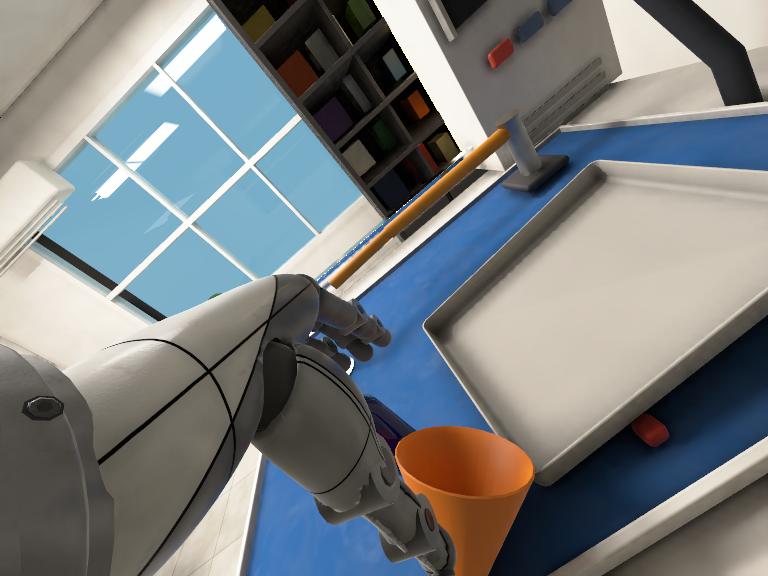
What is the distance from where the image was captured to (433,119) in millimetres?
2212

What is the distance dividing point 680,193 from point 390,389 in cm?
39.5

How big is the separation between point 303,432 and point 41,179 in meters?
3.583

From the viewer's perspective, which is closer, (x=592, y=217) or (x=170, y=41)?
(x=592, y=217)

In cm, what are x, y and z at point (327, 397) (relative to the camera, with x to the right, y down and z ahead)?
(-1.6, 3.1, 8.4)

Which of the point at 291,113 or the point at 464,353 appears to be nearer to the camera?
the point at 464,353

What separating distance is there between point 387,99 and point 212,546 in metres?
2.968

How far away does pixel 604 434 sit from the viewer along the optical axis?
8.62 inches

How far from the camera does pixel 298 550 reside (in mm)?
343

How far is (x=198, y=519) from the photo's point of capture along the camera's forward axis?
2.23 inches

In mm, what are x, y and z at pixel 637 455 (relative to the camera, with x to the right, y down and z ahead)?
(184, 121, 217)

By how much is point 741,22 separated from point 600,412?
132.0 centimetres

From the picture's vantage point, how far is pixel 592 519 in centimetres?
20.9

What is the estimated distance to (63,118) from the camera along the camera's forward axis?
2351 millimetres

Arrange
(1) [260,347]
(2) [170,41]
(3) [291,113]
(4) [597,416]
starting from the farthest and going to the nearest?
1. (3) [291,113]
2. (2) [170,41]
3. (4) [597,416]
4. (1) [260,347]

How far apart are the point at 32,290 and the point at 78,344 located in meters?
0.639

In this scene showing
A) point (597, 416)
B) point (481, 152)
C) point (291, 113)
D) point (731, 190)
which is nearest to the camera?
point (597, 416)

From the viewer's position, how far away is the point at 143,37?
2.257 meters

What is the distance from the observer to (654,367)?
0.233 metres

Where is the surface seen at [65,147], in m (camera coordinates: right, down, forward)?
(-2.572, -1.135, 2.417)

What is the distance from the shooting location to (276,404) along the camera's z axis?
0.078 m
